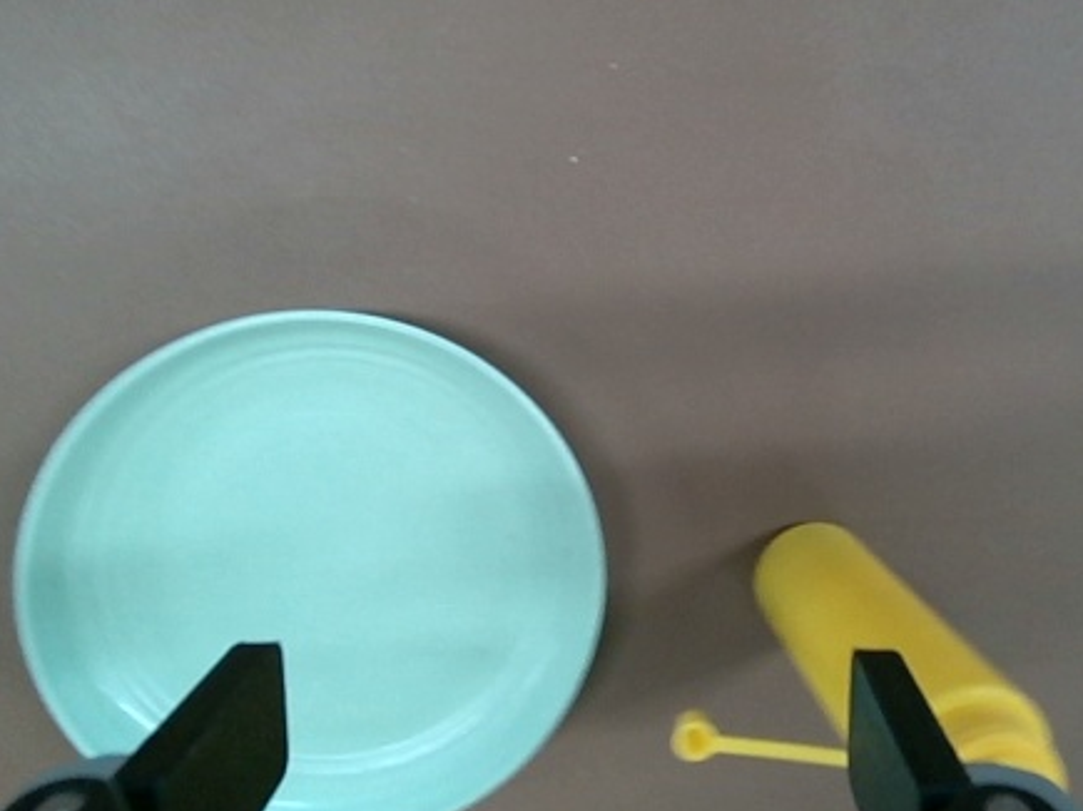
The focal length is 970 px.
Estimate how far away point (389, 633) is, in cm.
36.4
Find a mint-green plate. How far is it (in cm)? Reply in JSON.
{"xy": [327, 483], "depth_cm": 35.3}
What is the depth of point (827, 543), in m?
0.367
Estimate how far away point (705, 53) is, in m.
0.360
